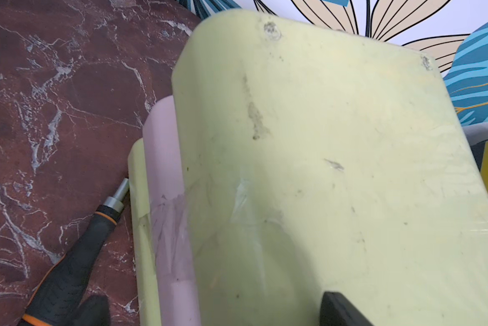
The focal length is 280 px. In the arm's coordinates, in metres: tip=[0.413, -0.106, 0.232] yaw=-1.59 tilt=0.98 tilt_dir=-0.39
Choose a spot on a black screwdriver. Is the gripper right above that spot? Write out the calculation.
Black screwdriver: pixel (69, 278)
Spot straight below the gripper: (207, 304)
Offset right in the picture ~ -0.037 m
Offset up in the picture ~ 0.008 m
Picture right, in the arm's axes = (cos(yaw), sin(yaw)) = (cos(-1.59), sin(-1.59)) = (-0.019, -1.000)
Picture up, in the arm's axes = (-sin(yaw), cos(yaw)) = (1.000, -0.019)
Move = offset right * picture right + offset up * picture up = -0.037 * (-0.019, -1.000) + 0.008 * (1.000, -0.019) = (0.009, 0.037) m
Target = tip + move = (0.413, -0.106) + (0.009, 0.037) = (0.422, -0.069) m
Distance to move = sqrt(0.009**2 + 0.037**2) = 0.038 m
Lined up (within 0.02 m)? 0.038 >= 0.02, so no
